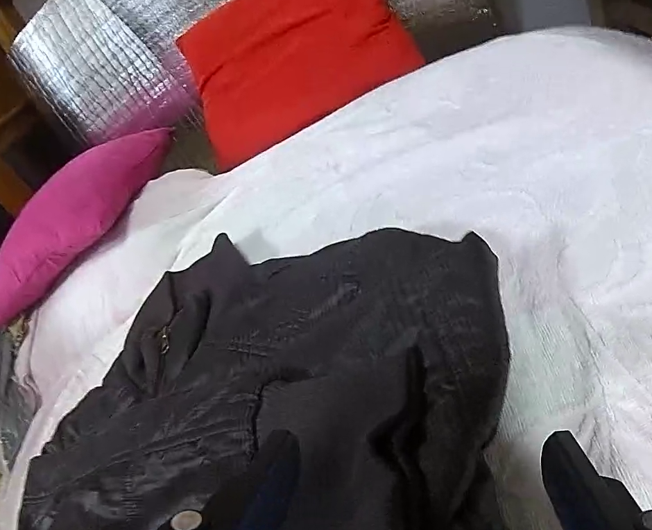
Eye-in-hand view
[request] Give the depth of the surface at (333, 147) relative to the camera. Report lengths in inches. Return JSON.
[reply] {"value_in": 18.9}
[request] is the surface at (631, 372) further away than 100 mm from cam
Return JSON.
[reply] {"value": true}
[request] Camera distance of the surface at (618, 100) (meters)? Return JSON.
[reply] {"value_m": 0.278}
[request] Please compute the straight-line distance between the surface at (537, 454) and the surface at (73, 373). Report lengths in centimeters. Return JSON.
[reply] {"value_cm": 63.0}
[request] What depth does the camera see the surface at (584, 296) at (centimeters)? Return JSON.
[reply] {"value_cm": 18.9}
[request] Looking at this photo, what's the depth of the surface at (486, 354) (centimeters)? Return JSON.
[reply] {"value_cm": 15.9}
